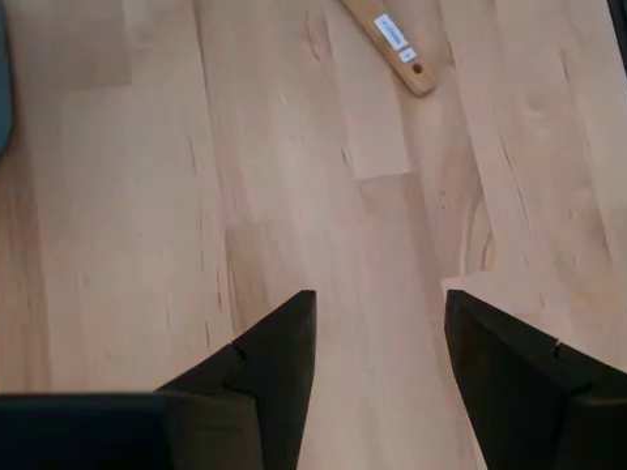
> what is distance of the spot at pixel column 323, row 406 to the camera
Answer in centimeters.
Approximately 27.1 cm
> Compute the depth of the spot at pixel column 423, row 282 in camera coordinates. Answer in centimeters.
Approximately 28.9 cm
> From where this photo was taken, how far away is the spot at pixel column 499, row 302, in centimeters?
Approximately 29.2 cm
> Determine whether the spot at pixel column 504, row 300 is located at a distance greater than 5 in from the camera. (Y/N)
Y
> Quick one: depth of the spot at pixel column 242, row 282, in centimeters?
Approximately 27.8 cm
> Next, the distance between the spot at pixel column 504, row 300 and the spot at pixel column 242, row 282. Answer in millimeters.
Approximately 184 mm
